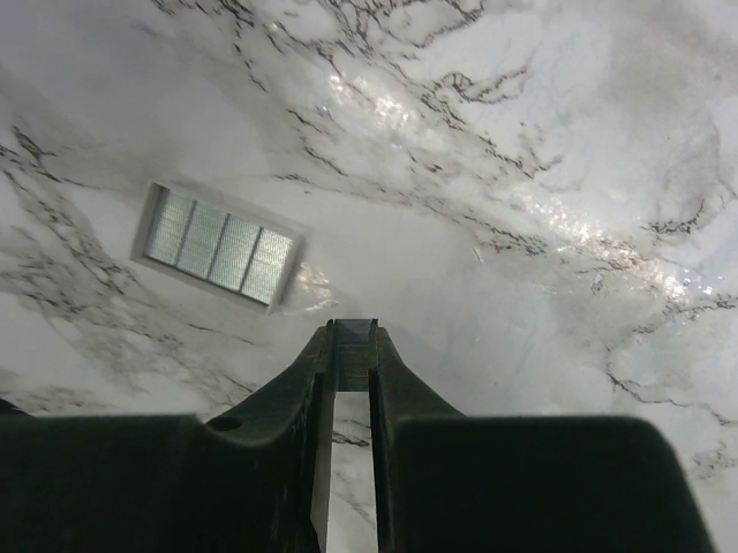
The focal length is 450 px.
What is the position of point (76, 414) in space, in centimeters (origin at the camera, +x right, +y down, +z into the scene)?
(-12.4, 5.7, 18.7)

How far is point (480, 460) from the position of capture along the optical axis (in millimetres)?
32

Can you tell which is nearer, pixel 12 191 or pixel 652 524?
pixel 652 524

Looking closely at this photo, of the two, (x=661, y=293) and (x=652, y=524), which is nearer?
(x=652, y=524)

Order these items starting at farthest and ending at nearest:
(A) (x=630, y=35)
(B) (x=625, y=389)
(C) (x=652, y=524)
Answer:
(B) (x=625, y=389) → (A) (x=630, y=35) → (C) (x=652, y=524)

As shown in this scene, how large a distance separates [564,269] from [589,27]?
0.263 feet

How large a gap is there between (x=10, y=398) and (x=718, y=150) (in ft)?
0.94

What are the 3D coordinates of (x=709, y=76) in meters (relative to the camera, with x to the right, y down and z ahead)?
(0.110, -0.066, 0.146)

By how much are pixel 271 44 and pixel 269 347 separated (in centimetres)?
10.9

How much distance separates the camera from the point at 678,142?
0.15 meters

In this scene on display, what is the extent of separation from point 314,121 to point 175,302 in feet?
0.28

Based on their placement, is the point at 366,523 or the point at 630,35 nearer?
the point at 630,35

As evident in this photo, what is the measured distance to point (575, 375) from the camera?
0.555 feet

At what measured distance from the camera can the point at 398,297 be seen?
6.62 inches

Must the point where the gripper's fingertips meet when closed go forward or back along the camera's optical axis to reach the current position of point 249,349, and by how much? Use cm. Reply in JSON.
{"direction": "forward", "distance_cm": 2.7}

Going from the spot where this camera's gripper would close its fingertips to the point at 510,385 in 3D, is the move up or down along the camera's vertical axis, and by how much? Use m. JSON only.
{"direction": "down", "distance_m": 0.021}

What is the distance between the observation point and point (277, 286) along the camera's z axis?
170mm

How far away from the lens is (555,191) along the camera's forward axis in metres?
0.16

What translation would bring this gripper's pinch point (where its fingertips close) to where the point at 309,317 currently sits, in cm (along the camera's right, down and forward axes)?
(-1.8, -0.5, 2.3)

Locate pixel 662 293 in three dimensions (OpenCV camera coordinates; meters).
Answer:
(0.104, 0.005, 0.161)

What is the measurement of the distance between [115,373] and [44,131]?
96mm

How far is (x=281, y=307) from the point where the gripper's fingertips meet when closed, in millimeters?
37

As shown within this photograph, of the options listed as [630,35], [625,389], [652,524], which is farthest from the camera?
[625,389]

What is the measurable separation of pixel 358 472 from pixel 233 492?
0.14 metres

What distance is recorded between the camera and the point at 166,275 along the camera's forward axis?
173 millimetres

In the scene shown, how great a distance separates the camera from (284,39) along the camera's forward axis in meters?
0.15

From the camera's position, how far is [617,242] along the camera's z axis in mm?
159
